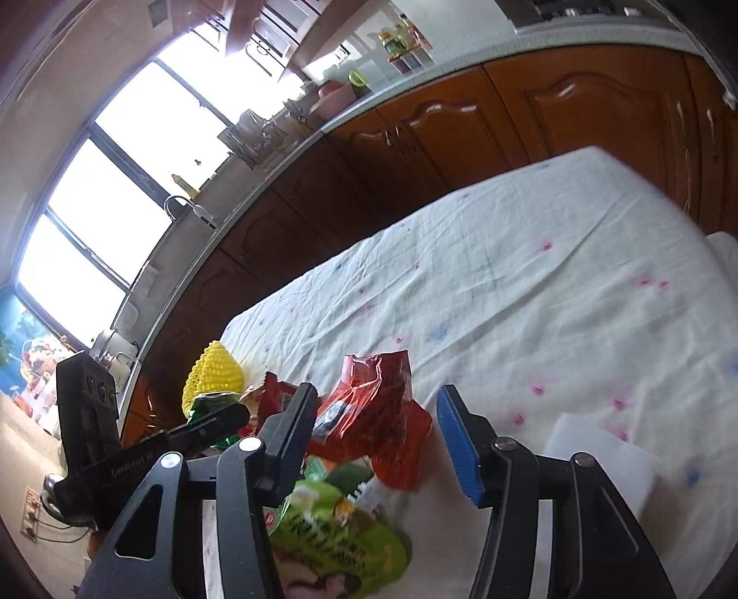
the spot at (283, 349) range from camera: 12.3 inches
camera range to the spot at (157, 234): 54.2 inches
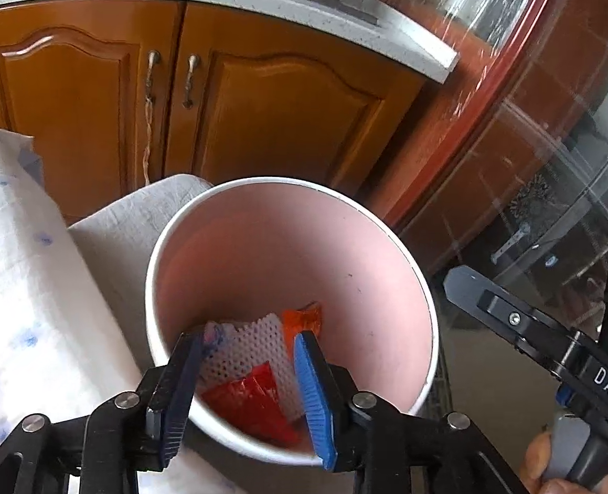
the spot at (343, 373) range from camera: 3.6 inches
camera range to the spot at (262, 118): 22.7 inches
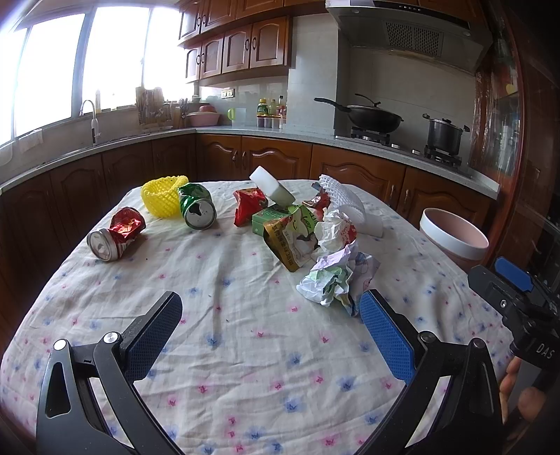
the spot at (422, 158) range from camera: 29.7 inches
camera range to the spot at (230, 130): 47.6 inches
